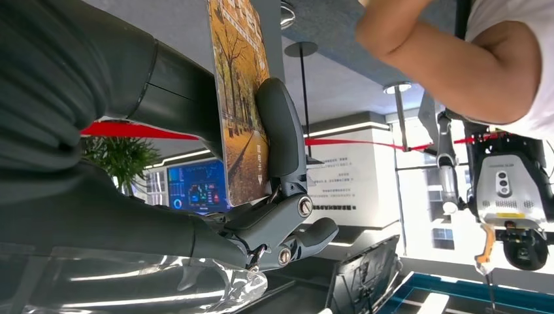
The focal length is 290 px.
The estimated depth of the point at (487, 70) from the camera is 21.1 inches.
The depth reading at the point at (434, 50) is 21.1 inches.
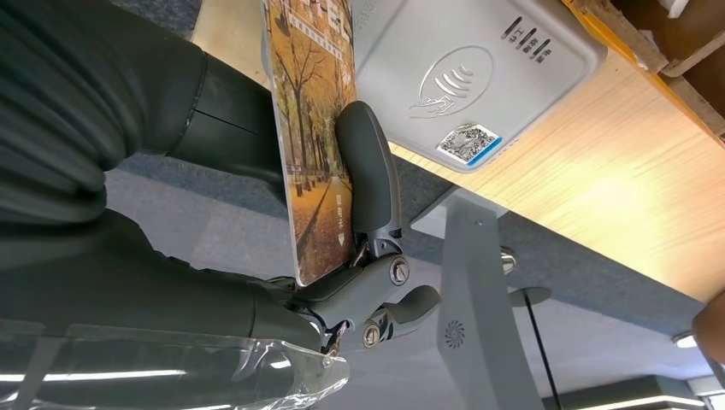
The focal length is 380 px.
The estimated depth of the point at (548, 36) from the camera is 5.4 inches.
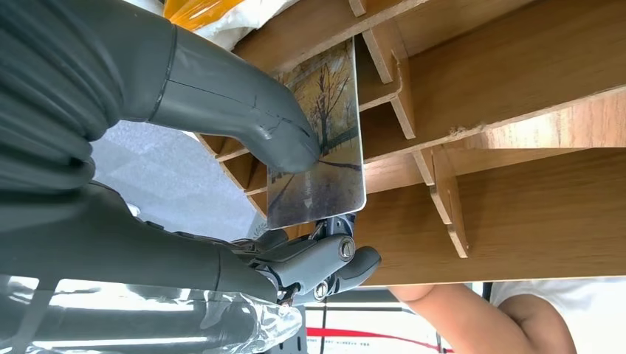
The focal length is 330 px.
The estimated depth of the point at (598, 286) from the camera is 19.3 inches.
